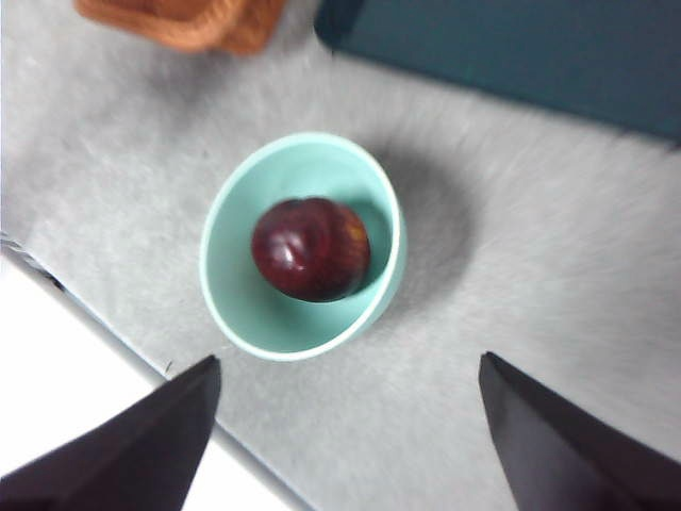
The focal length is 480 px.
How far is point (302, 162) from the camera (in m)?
0.28
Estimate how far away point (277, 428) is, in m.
0.29
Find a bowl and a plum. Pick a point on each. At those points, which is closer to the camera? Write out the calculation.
Bowl: at (239, 298), depth: about 27.6 cm
Plum: at (310, 248), depth: about 24.2 cm
Comparison: 24.2 < 27.6
Closer to the camera: plum
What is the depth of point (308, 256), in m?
0.24
